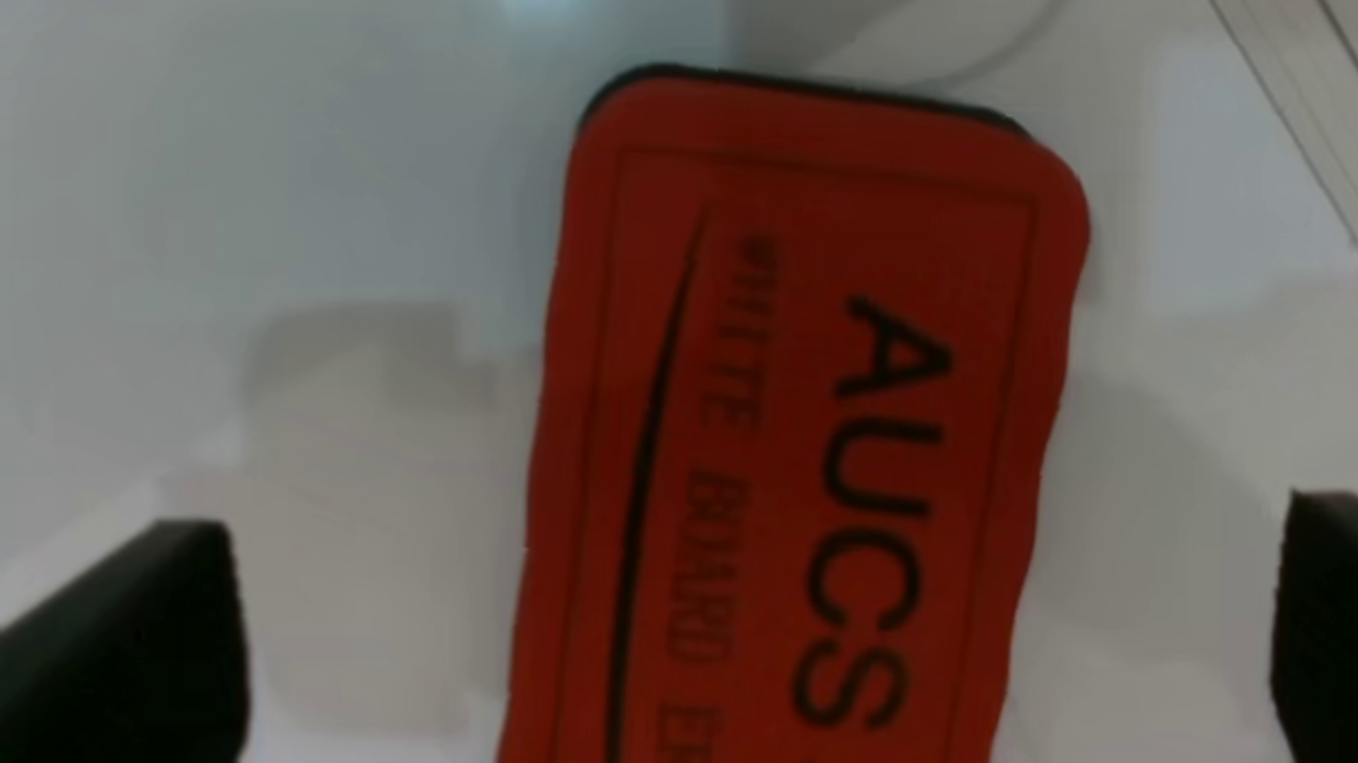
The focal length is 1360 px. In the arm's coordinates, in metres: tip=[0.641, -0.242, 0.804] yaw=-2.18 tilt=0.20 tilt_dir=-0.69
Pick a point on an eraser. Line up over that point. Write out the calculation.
Eraser: pixel (786, 449)
Going straight down, the gripper lands at: (728, 421)
Error right in the image ≈ 0.007 m
Error up in the image ≈ -0.003 m
Image right, in the arm's axes = (cos(yaw), sin(yaw)) = (cos(-2.18), sin(-2.18)) = (-0.572, -0.820)
Image up, in the arm's axes = (-sin(yaw), cos(yaw)) = (0.820, -0.572)
Move = error right * image right + error up * image up = 0.007 * (-0.572, -0.820) + (-0.003) * (0.820, -0.572) = (-0.006, -0.004) m
Target = tip + move = (0.641, -0.242) + (-0.006, -0.004) = (0.635, -0.246) m
Length of the move = sqrt((-0.006)^2 + (-0.004)^2) = 0.007 m
Lined up to begin with (within 0.02 m)? 0.007 < 0.02, so yes
